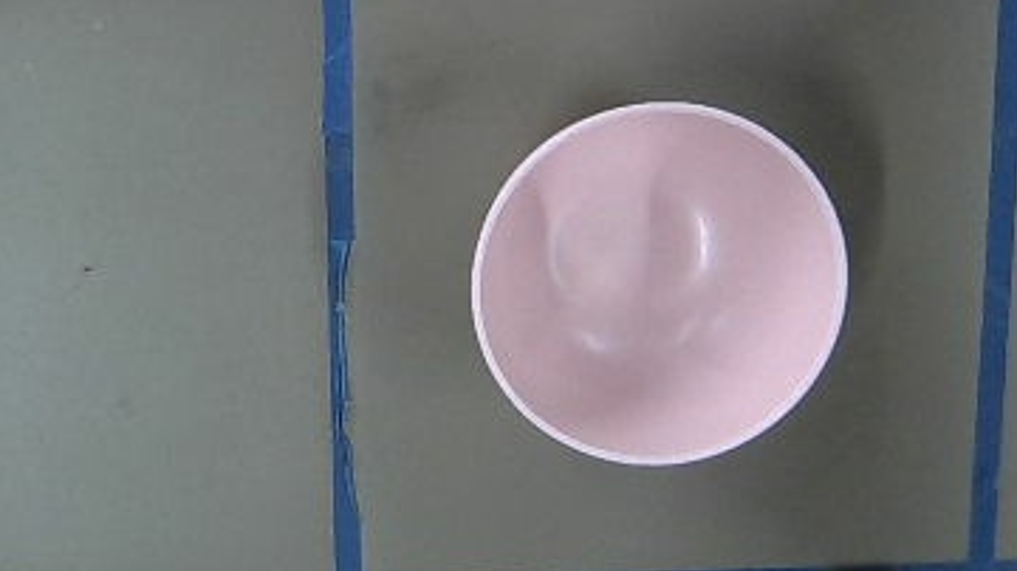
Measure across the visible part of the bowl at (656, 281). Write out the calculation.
Actual size ≈ 12.0 cm
Edges: (470, 284), (846, 284)
Apparent size = 846 − 470 = 376 px
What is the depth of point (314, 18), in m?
0.458
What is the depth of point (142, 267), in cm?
47.3
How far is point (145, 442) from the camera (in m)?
0.484
